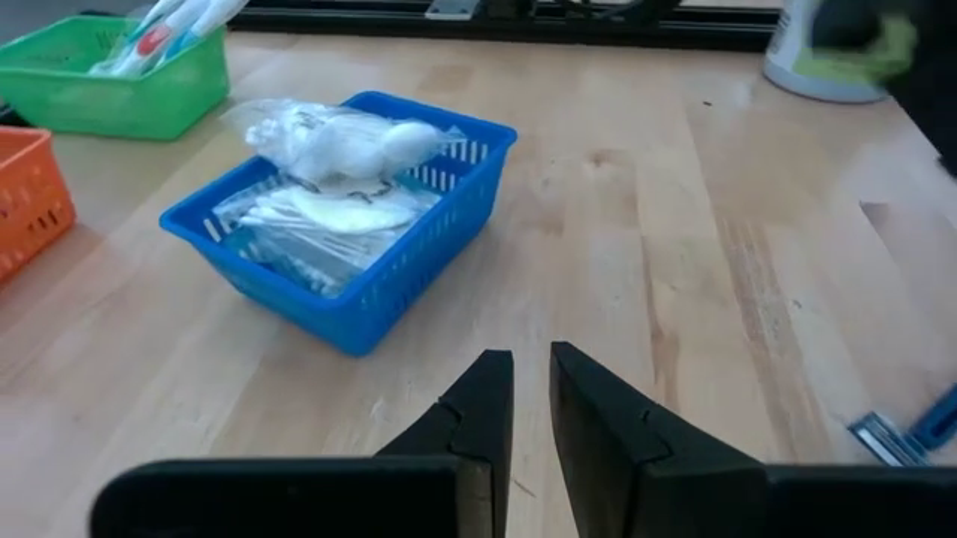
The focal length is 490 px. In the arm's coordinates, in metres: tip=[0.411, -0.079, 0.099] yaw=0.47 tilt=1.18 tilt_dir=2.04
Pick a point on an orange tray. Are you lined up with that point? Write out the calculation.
Orange tray: at (38, 214)
Spot straight below the gripper: (508, 527)
Gap right in the image: about -0.270 m
Gap up in the image: about 0.162 m
Image right, in the arm's axes = (cos(yaw), sin(yaw)) = (cos(0.47), sin(0.47)) = (0.892, 0.453)
Image up, in the arm's axes = (-sin(yaw), cos(yaw)) = (-0.453, 0.892)
Move = gap right * image right + gap up * image up = -0.270 * (0.892, 0.453) + 0.162 * (-0.453, 0.892) = (-0.314, 0.022) m
New position = tip + move = (0.411, -0.079) + (-0.314, 0.022) = (0.097, -0.057) m
Distance to move = sqrt((-0.314)^2 + 0.022^2) = 0.315 m
Lined up (within 0.02 m)? 0.315 >= 0.02, so no
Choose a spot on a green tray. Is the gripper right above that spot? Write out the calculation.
Green tray: at (71, 102)
Spot straight below the gripper: (508, 527)
Gap right in the image: about -0.319 m
Gap up in the image: about 0.282 m
Image right, in the arm's axes = (cos(yaw), sin(yaw)) = (cos(0.47), sin(0.47)) = (0.892, 0.453)
Image up, in the arm's axes = (-sin(yaw), cos(yaw)) = (-0.453, 0.892)
Move = gap right * image right + gap up * image up = -0.319 * (0.892, 0.453) + 0.282 * (-0.453, 0.892) = (-0.412, 0.107) m
New position = tip + move = (0.411, -0.079) + (-0.412, 0.107) = (-0.001, 0.028) m
Distance to move = sqrt((-0.412)^2 + 0.107^2) = 0.426 m
Lined up (within 0.02 m)? 0.426 >= 0.02, so no
